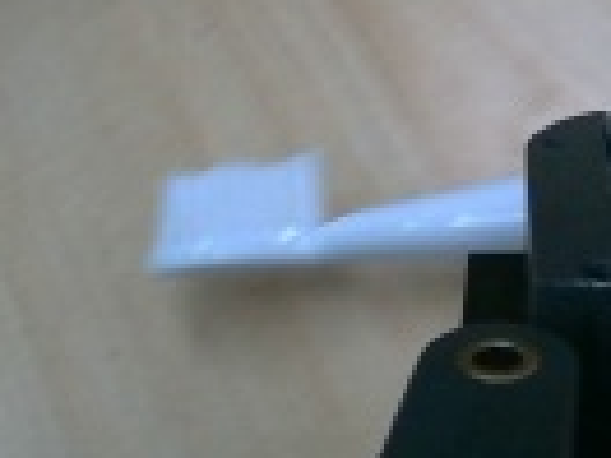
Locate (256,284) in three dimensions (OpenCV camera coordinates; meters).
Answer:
(-0.006, 0.008, 0.147)

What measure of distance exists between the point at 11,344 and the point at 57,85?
46 millimetres

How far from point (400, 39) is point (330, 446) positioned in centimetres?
6.3

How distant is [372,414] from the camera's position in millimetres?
132

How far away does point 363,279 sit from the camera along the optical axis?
0.463 ft

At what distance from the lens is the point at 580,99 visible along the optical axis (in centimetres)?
14.0

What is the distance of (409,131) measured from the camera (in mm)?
149

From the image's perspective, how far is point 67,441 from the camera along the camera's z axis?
14.7 centimetres

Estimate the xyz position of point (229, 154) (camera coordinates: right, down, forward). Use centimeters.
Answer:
(-1.1, -1.2, 15.9)

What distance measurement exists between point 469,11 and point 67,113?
0.068 metres

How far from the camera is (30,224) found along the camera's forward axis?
167 millimetres

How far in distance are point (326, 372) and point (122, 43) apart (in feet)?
0.239

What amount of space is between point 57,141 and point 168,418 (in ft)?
0.177

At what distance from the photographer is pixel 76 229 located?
0.163 m

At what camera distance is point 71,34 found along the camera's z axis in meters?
0.183

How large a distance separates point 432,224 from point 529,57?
0.159 ft

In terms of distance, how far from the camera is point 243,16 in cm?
17.1

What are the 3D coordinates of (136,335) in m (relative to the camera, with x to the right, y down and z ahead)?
(-0.022, 0.014, 0.151)
